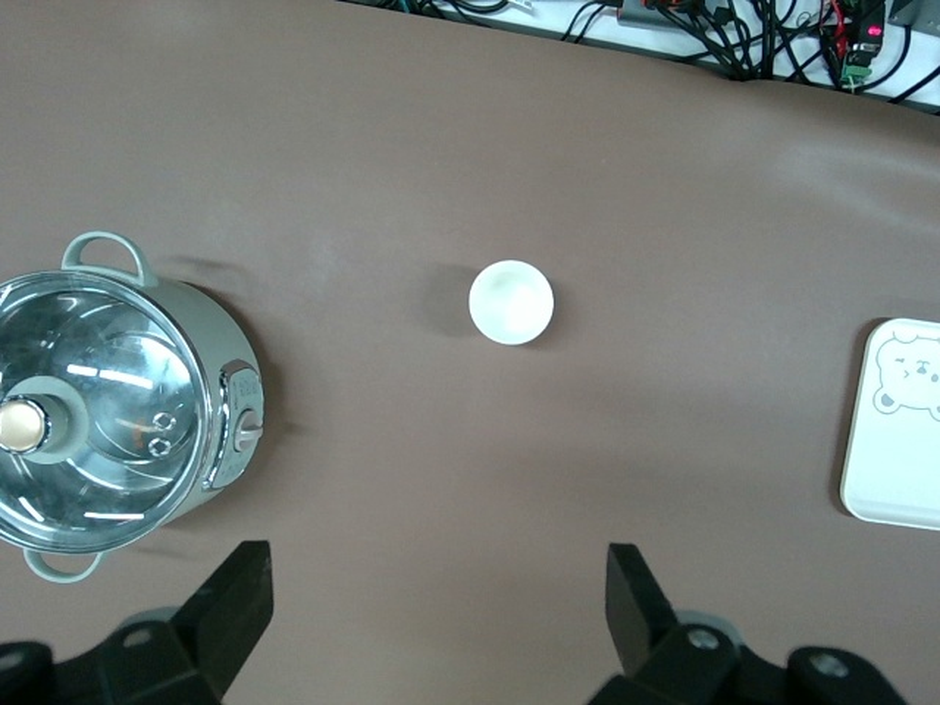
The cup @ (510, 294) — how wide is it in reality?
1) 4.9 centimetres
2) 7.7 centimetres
2

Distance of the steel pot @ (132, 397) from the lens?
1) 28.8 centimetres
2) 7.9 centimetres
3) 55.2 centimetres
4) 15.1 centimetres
3

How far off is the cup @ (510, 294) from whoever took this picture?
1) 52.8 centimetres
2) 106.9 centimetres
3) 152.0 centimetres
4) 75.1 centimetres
1

